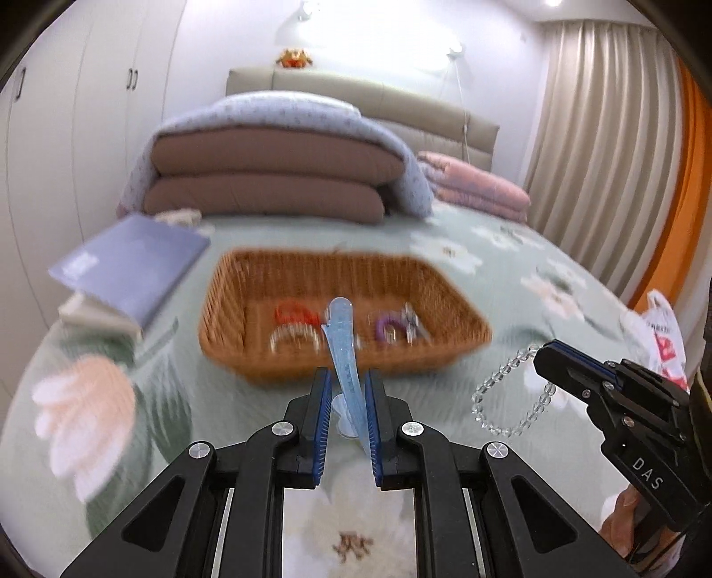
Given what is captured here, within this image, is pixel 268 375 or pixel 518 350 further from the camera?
pixel 518 350

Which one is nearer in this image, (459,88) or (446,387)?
(446,387)

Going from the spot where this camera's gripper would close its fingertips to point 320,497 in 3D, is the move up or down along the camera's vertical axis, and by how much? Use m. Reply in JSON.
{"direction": "down", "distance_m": 0.112}

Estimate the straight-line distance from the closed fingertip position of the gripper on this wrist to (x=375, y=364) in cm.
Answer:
9.3

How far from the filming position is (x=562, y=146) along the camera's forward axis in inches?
52.70

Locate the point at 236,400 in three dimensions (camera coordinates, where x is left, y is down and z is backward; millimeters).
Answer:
(105, 88, -227)

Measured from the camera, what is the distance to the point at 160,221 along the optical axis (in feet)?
1.355

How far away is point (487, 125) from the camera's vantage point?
150.9 centimetres

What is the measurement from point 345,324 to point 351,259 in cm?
23.3

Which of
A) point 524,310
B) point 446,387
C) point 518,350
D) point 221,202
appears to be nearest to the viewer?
point 446,387

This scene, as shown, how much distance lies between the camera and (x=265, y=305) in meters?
0.327

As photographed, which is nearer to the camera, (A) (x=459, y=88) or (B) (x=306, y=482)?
(B) (x=306, y=482)

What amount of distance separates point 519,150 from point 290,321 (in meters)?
2.501

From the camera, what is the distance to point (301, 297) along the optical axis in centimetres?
35.6

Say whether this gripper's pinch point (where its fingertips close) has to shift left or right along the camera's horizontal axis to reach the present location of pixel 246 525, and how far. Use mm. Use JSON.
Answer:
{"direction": "left", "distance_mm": 23}

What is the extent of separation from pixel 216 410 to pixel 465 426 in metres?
0.242

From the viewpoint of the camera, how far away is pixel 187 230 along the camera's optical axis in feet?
1.423

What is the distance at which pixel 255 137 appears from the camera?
50.8cm

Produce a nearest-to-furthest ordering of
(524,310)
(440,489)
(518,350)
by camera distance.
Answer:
(440,489)
(518,350)
(524,310)

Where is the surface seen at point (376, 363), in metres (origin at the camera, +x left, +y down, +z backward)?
(-0.021, 0.048, -0.219)

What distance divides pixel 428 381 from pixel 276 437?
244mm

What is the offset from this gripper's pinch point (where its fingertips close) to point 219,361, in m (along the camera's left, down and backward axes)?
(0.097, 0.008, -0.055)

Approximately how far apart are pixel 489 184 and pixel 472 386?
1282 millimetres

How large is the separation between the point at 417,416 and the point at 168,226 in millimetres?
504

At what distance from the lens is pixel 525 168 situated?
6.016 ft

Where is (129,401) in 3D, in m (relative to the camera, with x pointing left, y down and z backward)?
(0.212, 0.093, -0.188)

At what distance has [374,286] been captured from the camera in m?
0.387
